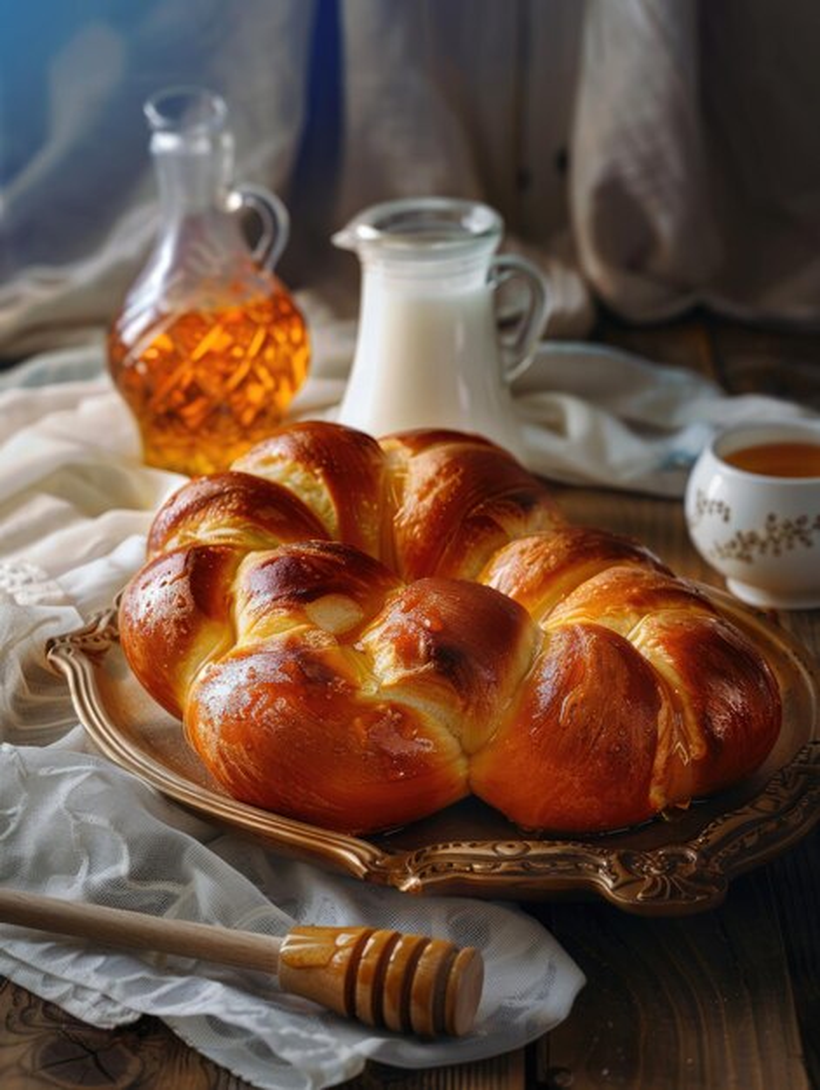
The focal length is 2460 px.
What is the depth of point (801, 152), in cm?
165.9
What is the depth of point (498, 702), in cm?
99.3
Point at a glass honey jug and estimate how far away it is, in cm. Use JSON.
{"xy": [206, 303], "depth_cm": 132.3}
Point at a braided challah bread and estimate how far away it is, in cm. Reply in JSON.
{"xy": [434, 641], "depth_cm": 99.3}
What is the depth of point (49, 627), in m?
1.14
